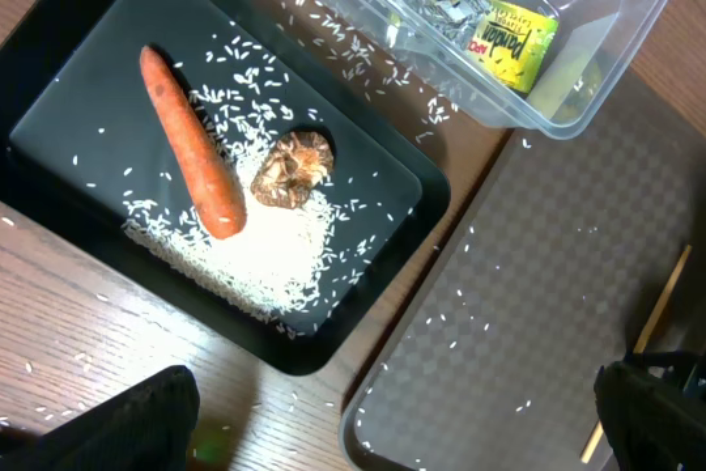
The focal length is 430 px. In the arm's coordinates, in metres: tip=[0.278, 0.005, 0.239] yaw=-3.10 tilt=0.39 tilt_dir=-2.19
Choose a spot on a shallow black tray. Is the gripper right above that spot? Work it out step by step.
Shallow black tray: pixel (59, 83)
Spot straight below the gripper: (318, 232)
Gap right in the picture ≈ -0.169 m
Gap up in the picture ≈ 0.102 m
Picture right, in the arm's axes = (cos(yaw), sin(yaw)) = (cos(-3.10), sin(-3.10)) = (-0.999, -0.042)
Picture up, in the arm's axes = (-sin(yaw), cos(yaw)) = (0.042, -0.999)
Move = gap right × picture right + gap up × picture up = -0.169 × (-0.999, -0.042) + 0.102 × (0.042, -0.999) = (0.173, -0.095) m
Goal = tip + move = (0.278, 0.005) + (0.173, -0.095) = (0.451, -0.090) m
Length of the move = √(0.173² + (-0.095)²) = 0.197 m
Lined up (within 0.02 m)? 0.197 ≥ 0.02, so no
